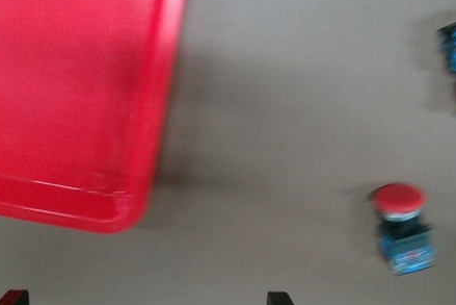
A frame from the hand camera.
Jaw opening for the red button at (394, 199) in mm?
About 28 millimetres across.
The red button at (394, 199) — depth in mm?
Looks like 364 millimetres.
